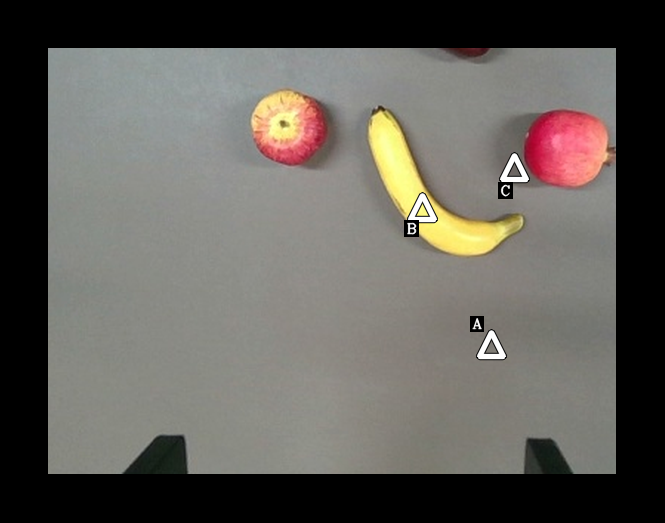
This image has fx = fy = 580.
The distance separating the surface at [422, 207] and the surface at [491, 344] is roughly 17.9 centimeters.
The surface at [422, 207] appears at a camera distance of 56.9 centimeters.
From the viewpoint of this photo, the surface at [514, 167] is 58.2 centimeters away.
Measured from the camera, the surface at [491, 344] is 62.5 centimeters away.
